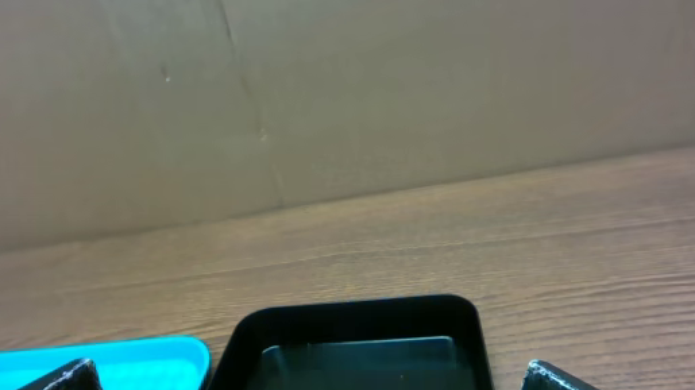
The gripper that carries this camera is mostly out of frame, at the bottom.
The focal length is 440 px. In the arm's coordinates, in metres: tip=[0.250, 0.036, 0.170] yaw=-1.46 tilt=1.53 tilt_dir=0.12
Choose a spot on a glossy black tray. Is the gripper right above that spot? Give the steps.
Glossy black tray: pixel (344, 317)
Spot straight below the gripper: below the image
Error right in the image ≈ -0.008 m
Error up in the image ≈ 0.214 m
Image right, in the arm's axes = (cos(yaw), sin(yaw)) = (cos(-1.46), sin(-1.46)) = (0.111, -0.994)
Image up, in the arm's axes = (-sin(yaw), cos(yaw)) = (0.994, 0.111)
Move = error right * image right + error up * image up = -0.008 * (0.111, -0.994) + 0.214 * (0.994, 0.111) = (0.212, 0.032) m
Goal = tip + move = (0.250, 0.036) + (0.212, 0.032) = (0.462, 0.068) m
Distance to move = sqrt(0.212^2 + 0.032^2) = 0.214 m
Lined up (within 0.02 m)? 0.214 >= 0.02, so no
